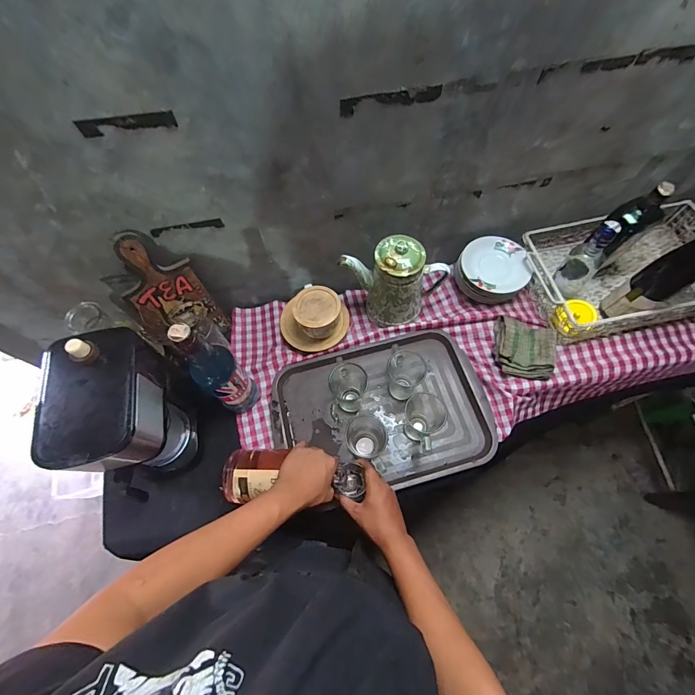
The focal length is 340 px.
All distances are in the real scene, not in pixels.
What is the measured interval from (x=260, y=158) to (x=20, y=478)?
5.472ft

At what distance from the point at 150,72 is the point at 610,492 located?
1.781 m

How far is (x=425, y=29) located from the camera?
16.83 inches

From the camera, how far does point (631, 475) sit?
1.367m

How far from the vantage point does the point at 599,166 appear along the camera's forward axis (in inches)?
26.76

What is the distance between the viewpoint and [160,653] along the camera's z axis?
0.834 feet

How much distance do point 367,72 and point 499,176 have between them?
33.7 cm

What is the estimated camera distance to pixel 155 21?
0.371m

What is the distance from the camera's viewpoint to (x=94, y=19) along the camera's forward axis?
0.358 meters

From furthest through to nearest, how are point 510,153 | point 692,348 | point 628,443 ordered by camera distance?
point 628,443 > point 692,348 > point 510,153

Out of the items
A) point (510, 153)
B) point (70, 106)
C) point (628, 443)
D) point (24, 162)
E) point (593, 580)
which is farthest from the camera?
point (628, 443)

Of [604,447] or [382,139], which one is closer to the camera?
[382,139]

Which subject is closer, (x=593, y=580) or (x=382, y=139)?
(x=382, y=139)

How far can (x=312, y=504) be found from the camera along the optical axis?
530mm

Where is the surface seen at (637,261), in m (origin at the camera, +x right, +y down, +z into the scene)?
(0.696, -0.206, 0.825)

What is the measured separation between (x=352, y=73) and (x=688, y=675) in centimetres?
190.8

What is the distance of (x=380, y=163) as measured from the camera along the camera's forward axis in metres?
0.576

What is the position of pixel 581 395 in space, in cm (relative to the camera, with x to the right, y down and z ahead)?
(52.8, 10.7, 77.5)

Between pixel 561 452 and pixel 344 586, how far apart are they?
1290 mm

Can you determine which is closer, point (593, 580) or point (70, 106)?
point (70, 106)

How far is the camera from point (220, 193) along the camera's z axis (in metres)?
0.572

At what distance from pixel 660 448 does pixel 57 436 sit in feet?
5.960

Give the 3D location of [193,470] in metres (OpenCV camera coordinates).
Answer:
(-0.303, 0.242, 0.674)
